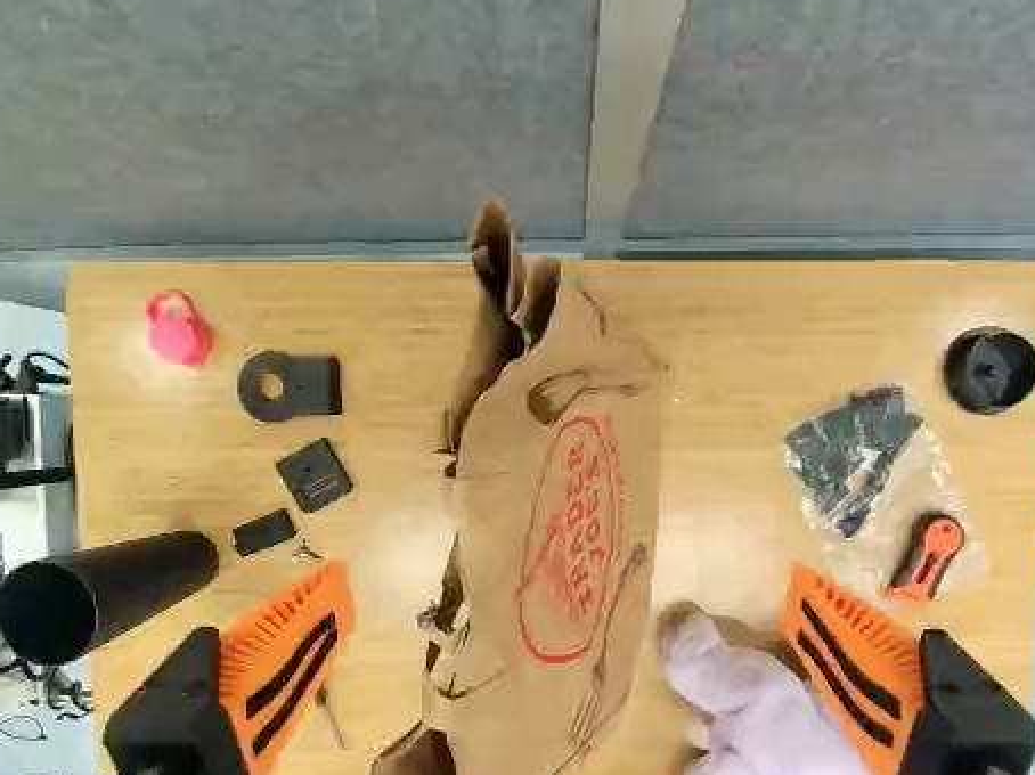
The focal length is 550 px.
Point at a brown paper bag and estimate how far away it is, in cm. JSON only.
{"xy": [534, 625], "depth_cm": 36.6}
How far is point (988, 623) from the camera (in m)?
0.591
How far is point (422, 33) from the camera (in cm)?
28.3
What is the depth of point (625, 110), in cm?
35.3
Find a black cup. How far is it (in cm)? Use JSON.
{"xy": [62, 607], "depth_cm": 47.3}
